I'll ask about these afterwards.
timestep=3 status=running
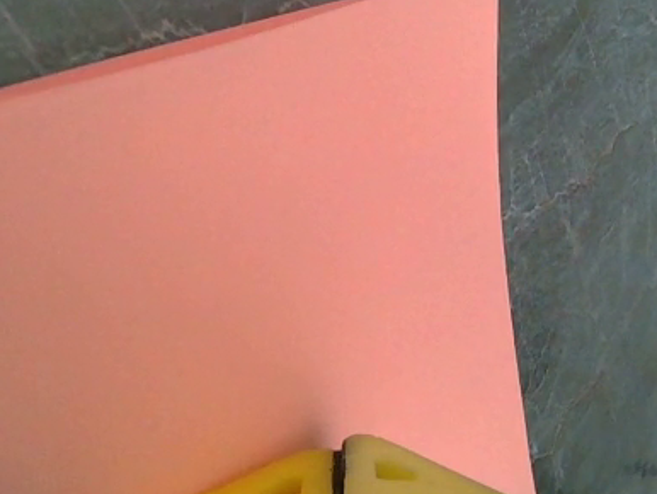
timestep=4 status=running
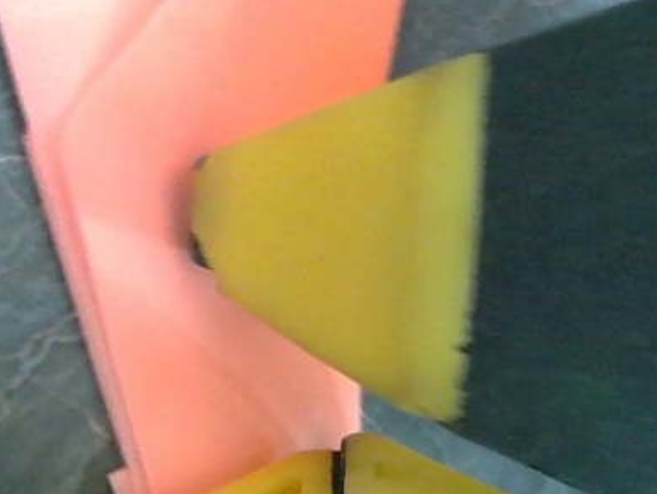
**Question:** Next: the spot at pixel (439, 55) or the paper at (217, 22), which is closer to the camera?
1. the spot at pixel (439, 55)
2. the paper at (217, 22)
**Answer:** 2.

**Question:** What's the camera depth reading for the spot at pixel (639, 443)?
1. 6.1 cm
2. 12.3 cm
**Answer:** 1.

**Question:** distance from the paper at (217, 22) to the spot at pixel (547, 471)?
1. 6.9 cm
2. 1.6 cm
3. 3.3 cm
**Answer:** 1.

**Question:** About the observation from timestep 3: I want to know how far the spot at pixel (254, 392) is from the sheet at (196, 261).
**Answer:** 1.9 cm

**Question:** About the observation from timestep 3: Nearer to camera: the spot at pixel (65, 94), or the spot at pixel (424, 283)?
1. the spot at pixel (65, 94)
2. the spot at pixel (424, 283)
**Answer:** 1.

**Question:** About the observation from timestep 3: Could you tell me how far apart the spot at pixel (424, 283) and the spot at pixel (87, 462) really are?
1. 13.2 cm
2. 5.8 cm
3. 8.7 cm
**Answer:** 2.

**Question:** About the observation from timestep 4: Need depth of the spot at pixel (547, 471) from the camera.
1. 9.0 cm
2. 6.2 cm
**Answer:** 2.

